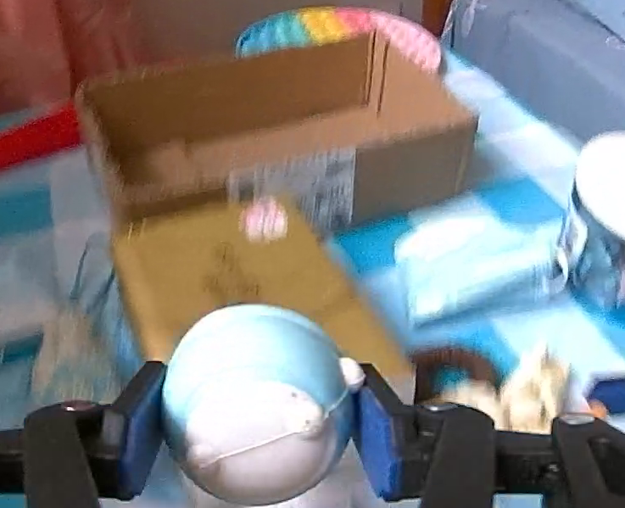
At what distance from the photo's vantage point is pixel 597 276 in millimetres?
343

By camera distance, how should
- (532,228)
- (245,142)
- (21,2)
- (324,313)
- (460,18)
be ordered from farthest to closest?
(460,18), (21,2), (245,142), (532,228), (324,313)

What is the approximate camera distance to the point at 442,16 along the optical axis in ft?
3.968

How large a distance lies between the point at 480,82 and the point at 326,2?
823 mm

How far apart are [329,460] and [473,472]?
0.054 m

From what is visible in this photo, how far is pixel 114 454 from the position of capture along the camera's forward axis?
0.099 meters

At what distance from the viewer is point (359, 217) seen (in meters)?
0.393

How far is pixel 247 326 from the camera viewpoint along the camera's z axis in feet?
0.445

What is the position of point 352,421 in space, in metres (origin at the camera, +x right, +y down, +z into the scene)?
(0.009, 0.037, 0.137)

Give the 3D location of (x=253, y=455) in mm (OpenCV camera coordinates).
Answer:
(-12, 42, 125)

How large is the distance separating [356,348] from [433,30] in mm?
1161

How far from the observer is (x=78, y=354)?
28.9 cm

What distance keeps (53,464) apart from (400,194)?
335mm

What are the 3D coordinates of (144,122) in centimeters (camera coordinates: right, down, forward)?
(-11.7, -9.2, 42.6)

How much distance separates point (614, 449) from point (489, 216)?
0.338 meters

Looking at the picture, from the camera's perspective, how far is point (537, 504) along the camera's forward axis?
25.4 cm

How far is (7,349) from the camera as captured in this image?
12.15 inches

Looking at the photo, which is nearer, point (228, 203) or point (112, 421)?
point (112, 421)

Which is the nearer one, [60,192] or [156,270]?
[156,270]

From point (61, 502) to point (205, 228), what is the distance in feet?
0.771

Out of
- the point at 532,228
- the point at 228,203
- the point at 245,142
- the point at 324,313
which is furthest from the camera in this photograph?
the point at 245,142

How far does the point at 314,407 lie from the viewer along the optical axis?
0.126 metres
